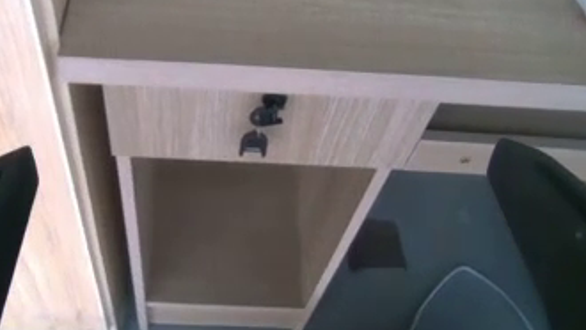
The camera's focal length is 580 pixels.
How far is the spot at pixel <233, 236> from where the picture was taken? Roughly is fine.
Close to 98 centimetres.
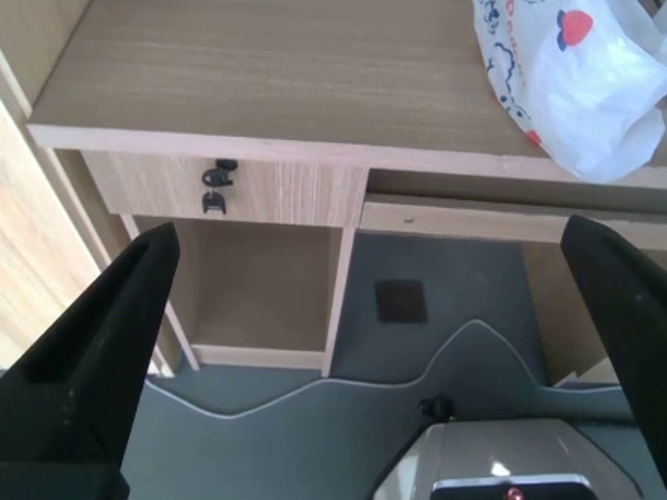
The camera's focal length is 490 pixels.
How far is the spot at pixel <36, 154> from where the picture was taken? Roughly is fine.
Close to 44 centimetres.
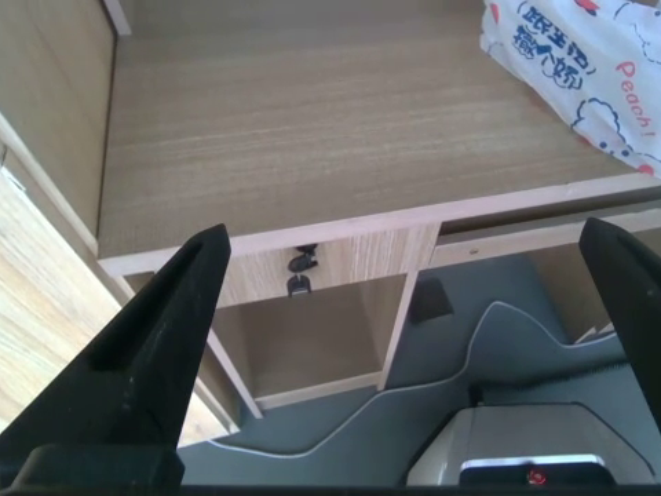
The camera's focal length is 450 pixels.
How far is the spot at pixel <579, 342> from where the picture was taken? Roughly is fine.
Close to 103 centimetres.
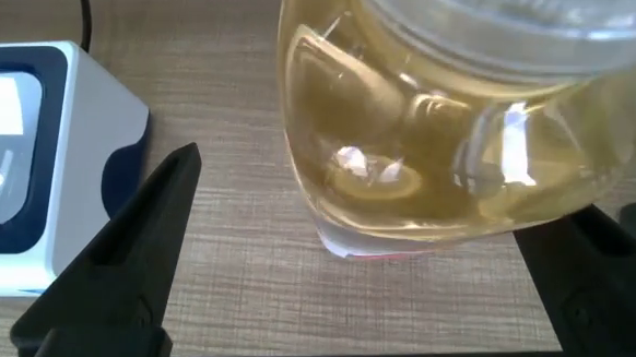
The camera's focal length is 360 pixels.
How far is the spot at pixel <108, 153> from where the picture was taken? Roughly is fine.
Close to 16 centimetres.
